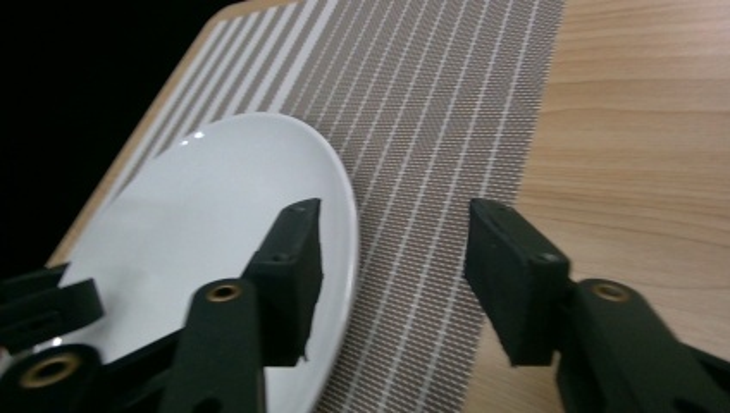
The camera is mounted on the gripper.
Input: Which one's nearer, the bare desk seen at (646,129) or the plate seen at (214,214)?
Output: bare desk
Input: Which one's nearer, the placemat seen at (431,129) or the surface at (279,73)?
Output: placemat seen at (431,129)
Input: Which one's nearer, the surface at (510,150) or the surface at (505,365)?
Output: surface at (505,365)
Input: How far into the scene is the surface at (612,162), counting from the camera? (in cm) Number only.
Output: 12.9
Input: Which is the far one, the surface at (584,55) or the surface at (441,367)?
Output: surface at (584,55)
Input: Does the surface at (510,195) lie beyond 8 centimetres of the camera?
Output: yes
